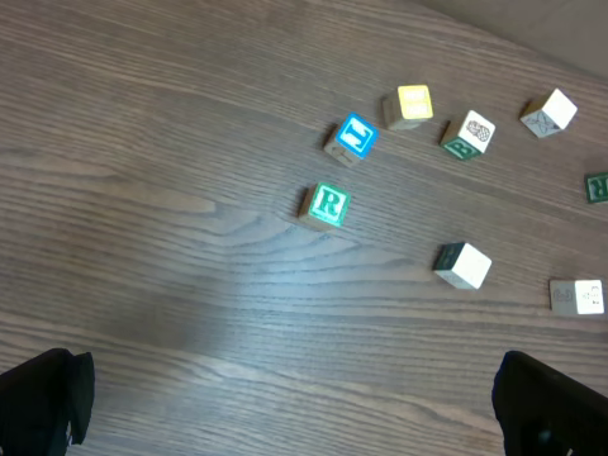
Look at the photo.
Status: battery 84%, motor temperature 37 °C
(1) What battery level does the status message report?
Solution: The battery level is reported as 84%.
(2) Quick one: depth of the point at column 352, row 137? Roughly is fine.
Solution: roughly 348 millimeters
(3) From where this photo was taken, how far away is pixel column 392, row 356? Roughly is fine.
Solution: roughly 369 millimeters
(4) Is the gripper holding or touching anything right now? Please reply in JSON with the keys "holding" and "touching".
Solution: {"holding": null, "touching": null}
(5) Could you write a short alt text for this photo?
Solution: Small blocks with colored and white faces lie scattered on a wood-grain surface.
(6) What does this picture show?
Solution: It shows a view looking down at a brown wood-grain surface with several small blocks spread over it, and two black gripper fingers at the lower corners.
